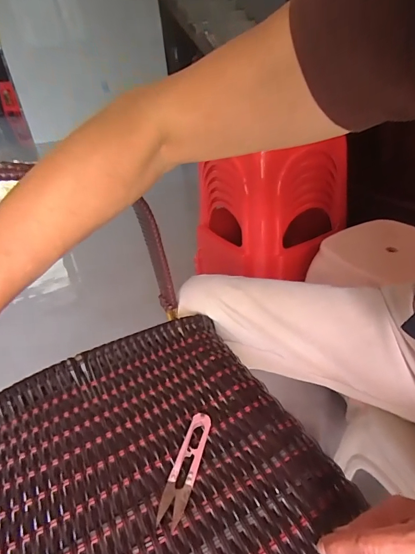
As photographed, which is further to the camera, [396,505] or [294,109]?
[396,505]

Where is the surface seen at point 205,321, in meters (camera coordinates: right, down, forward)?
(-0.002, 0.064, 0.508)

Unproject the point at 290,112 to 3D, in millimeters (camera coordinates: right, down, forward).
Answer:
(53, -104, 227)

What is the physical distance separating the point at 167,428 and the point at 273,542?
141 mm

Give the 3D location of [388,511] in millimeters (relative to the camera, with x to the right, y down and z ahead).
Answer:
(133, 172, 251)

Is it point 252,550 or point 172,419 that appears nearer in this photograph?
point 252,550

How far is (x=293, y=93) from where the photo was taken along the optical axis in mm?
217

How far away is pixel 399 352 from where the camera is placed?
0.437m

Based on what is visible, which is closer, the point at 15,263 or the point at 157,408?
the point at 15,263

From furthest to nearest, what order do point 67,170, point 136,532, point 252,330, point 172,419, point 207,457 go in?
point 252,330
point 172,419
point 207,457
point 136,532
point 67,170

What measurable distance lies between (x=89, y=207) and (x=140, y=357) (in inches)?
9.50

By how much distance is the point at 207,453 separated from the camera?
33.3 centimetres

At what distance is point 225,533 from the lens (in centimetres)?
27.4

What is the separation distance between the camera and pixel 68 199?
0.245 meters

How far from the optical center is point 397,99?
0.205 m

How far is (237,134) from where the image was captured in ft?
0.805

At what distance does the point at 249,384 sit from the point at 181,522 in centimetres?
15.4

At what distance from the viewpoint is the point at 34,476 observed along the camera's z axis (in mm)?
332

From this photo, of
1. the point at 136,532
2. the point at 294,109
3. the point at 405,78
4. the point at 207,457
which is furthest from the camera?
the point at 207,457

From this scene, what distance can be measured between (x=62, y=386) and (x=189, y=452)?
0.571 feet

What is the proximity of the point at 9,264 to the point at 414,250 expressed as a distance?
0.761 meters

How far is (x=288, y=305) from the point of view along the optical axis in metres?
0.492

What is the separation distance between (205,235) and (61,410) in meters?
0.793
